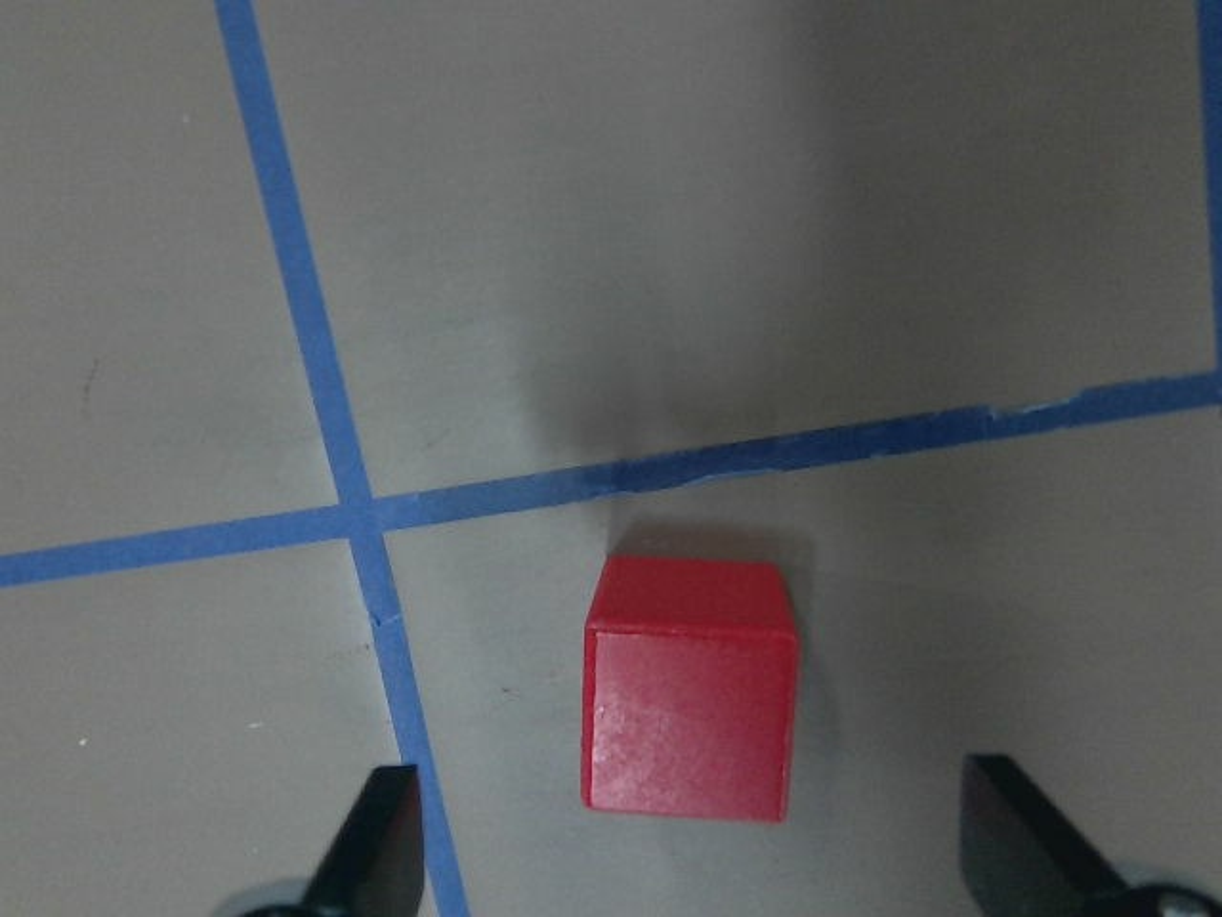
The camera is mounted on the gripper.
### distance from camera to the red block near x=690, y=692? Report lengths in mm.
About 203 mm.

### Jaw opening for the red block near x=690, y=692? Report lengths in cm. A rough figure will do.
About 5 cm.

